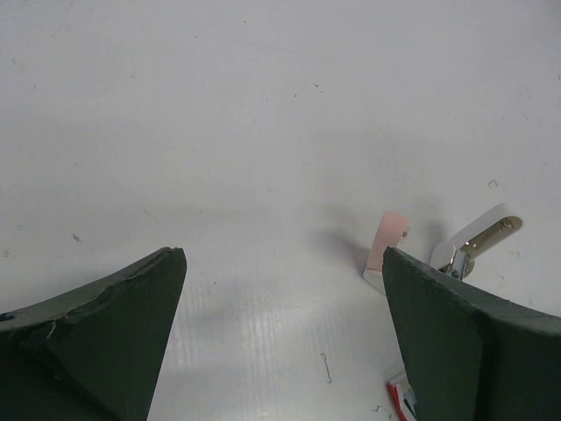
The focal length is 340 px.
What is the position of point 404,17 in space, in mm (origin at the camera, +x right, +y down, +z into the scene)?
(150, -238, 412)

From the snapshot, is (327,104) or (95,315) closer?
(95,315)

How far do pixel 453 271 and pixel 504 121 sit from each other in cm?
25.2

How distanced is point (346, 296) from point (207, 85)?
0.659 ft

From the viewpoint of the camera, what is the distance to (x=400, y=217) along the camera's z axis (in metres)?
0.227

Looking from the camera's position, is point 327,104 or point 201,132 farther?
point 327,104

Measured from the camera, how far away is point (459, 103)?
0.402 m

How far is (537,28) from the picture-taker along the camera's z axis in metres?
0.545

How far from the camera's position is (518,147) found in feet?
1.388

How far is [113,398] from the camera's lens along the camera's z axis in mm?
91

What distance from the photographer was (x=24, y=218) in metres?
0.200

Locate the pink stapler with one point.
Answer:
(387, 243)

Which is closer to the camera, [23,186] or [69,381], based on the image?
[69,381]

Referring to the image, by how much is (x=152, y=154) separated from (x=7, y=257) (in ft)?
0.344

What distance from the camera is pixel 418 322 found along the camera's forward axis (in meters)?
0.108

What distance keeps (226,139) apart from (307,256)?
110 millimetres

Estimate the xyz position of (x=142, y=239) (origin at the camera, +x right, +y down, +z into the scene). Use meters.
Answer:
(-0.090, 0.016, 0.222)

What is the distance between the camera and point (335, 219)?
0.934 ft
